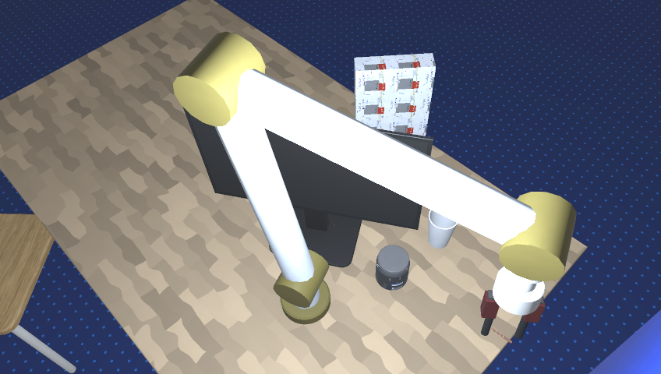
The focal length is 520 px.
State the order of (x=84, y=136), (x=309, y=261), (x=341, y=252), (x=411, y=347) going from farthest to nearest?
(x=84, y=136)
(x=341, y=252)
(x=411, y=347)
(x=309, y=261)

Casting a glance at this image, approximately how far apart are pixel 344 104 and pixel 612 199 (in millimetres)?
1446

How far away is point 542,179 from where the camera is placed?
244.8cm

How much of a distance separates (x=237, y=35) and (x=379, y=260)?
668 millimetres

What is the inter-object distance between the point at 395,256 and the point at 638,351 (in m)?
0.563

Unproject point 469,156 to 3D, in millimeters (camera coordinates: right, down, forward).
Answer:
(676, -150, 2550)

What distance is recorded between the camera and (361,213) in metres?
1.250

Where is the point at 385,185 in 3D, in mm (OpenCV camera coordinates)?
(79, -2, 753)

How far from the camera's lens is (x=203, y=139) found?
45.97 inches

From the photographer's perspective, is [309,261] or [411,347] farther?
[411,347]

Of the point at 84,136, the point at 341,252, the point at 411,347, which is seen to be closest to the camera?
the point at 411,347

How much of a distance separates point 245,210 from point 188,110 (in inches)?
28.00

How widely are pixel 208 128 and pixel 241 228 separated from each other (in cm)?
36.2

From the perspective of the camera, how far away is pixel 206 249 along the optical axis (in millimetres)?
1369

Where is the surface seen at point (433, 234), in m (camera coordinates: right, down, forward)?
(0.253, 0.118, 1.294)

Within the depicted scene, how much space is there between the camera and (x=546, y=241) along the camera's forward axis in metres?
0.723

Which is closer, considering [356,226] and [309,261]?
[309,261]

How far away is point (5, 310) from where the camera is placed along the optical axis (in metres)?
1.666

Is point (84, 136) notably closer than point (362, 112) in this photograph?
No

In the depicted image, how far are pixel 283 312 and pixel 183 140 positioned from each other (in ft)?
2.150

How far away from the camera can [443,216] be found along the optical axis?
1320 millimetres

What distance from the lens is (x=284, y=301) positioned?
4.051 ft

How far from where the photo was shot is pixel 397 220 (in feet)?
4.047
